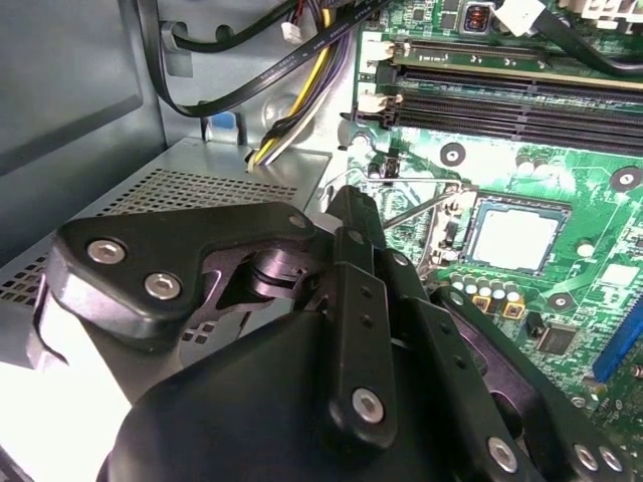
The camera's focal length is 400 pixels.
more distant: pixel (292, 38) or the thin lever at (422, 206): the thin lever at (422, 206)
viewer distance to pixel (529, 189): 18.8 cm
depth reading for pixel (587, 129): 16.4 cm
